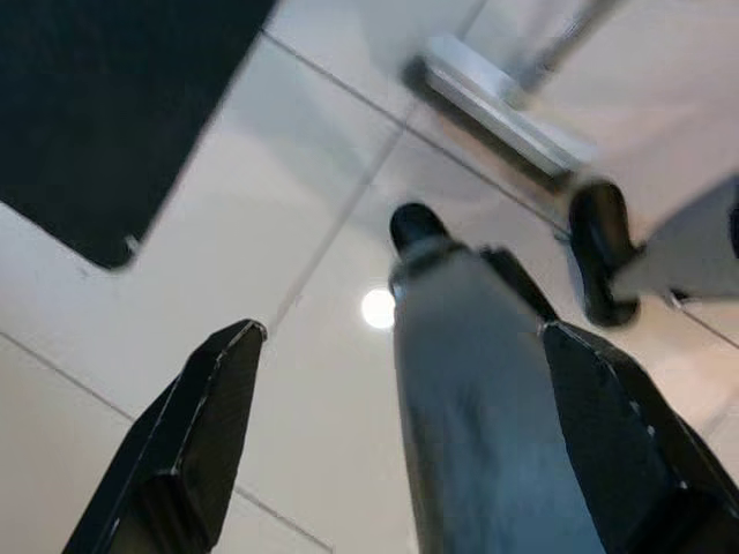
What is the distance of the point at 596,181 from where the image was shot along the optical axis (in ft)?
1.957

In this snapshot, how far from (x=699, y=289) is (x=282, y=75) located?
0.535 meters

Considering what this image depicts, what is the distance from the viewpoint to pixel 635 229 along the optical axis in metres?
0.613

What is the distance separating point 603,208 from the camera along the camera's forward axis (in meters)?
0.585

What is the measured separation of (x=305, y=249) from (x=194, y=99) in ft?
0.831

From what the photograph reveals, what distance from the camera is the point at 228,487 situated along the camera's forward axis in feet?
0.284

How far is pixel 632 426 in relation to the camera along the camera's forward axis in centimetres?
7.5

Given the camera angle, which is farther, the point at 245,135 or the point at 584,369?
the point at 245,135

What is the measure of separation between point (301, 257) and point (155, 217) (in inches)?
8.56

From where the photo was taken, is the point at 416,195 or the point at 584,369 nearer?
the point at 584,369

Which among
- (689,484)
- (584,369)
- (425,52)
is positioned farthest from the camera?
(425,52)

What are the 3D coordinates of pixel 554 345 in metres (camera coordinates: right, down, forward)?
(0.043, 0.017, 0.107)

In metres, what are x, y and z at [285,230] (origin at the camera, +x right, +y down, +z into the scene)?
(-0.117, -0.058, 0.645)

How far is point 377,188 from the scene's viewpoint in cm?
62.9

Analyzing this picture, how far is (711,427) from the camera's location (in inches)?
25.59

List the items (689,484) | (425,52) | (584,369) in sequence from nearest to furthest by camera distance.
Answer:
1. (689,484)
2. (584,369)
3. (425,52)

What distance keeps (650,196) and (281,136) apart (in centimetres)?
49.6

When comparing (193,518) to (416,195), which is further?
(416,195)

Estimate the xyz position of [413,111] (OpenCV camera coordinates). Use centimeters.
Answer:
(5.7, -21.1, 61.1)

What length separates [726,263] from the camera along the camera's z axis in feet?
1.077

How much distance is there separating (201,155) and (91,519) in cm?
64.0

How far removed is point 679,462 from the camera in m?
0.067

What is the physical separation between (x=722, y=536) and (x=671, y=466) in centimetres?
1.2
